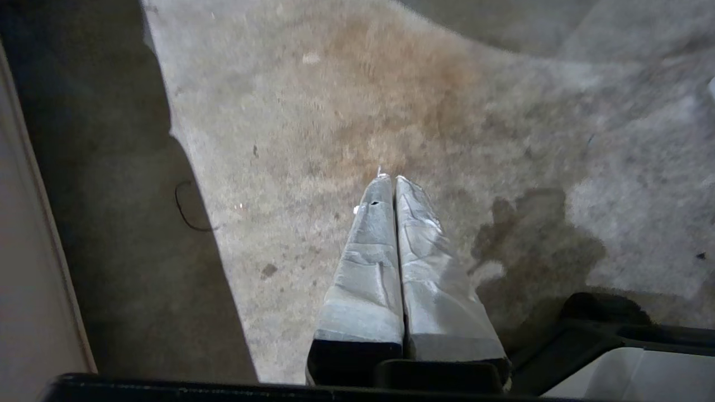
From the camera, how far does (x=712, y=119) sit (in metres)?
0.56

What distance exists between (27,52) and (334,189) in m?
0.55

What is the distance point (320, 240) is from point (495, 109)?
1.131ft

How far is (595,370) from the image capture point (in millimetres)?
321

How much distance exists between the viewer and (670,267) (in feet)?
1.84

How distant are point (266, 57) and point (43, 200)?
0.36 meters

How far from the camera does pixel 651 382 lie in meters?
0.32

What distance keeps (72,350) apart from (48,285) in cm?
8.2

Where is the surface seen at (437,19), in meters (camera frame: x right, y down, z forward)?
(0.127, -0.296, 0.570)

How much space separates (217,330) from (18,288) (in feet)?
0.87

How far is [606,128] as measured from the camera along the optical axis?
56.2 centimetres

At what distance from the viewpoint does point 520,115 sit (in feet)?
1.86

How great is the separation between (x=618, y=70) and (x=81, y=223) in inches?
35.21

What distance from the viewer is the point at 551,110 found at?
56.4 centimetres

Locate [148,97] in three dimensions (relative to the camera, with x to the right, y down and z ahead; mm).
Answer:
(-340, -177, 587)

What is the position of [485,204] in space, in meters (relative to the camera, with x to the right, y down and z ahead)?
(0.201, -0.003, 0.568)

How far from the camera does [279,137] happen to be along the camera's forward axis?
57.8cm

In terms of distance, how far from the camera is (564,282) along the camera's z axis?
0.57 m
